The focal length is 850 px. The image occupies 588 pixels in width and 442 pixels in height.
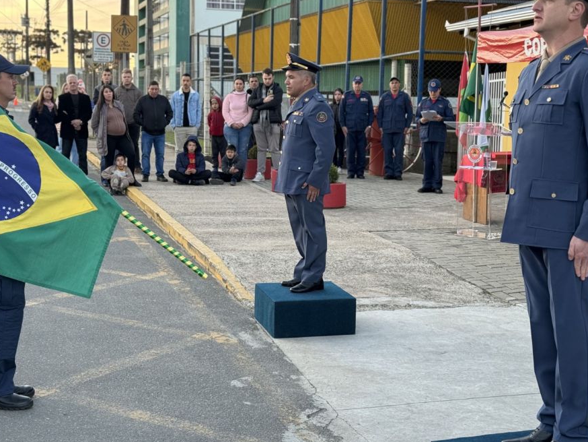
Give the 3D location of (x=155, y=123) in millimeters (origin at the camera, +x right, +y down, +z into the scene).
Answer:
(-2537, -1784, 15623)

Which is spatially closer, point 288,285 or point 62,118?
point 288,285

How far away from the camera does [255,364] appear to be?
17.9ft

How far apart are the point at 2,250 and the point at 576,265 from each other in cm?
294

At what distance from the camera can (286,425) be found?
4.46 meters

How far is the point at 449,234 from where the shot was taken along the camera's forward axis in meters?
10.6

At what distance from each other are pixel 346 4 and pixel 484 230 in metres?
14.1

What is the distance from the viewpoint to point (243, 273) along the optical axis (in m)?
7.98

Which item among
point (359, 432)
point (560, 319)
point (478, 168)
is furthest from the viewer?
point (478, 168)

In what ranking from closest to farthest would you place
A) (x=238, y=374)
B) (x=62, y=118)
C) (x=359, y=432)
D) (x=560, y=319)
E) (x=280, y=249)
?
(x=560, y=319) < (x=359, y=432) < (x=238, y=374) < (x=280, y=249) < (x=62, y=118)

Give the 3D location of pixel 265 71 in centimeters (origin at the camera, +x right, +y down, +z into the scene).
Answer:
(-51, -267, 1524)

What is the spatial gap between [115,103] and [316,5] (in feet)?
46.5

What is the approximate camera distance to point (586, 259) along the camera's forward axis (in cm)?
332

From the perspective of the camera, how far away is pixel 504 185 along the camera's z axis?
11297 millimetres

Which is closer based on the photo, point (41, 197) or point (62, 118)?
point (41, 197)

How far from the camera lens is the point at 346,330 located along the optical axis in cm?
616

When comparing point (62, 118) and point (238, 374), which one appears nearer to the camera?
point (238, 374)

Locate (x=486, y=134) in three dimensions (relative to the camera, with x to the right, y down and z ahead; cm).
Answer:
(242, -109, 1073)

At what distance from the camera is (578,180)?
3388 mm

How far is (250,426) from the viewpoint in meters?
4.43

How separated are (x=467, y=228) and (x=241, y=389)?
21.9 ft

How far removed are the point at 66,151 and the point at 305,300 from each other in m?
10.8

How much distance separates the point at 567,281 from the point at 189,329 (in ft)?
11.4
